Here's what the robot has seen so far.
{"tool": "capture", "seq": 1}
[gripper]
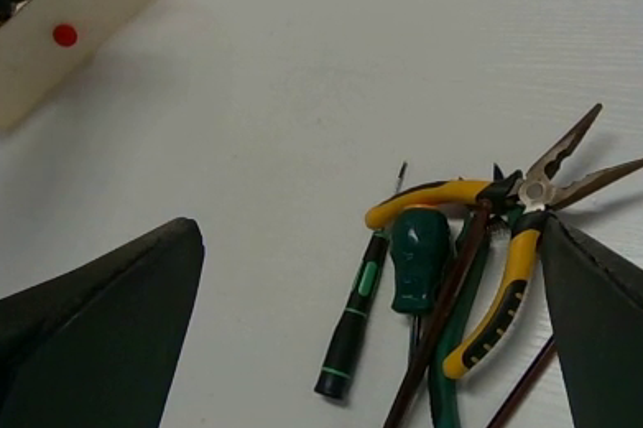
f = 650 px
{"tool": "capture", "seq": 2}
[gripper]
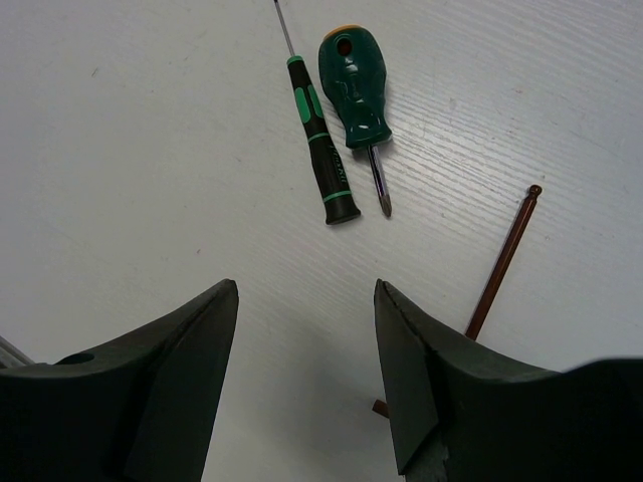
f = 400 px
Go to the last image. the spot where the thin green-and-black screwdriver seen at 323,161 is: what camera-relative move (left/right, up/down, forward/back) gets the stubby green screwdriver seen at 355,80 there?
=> left 1.6cm, down 3.6cm and forward 1.8cm
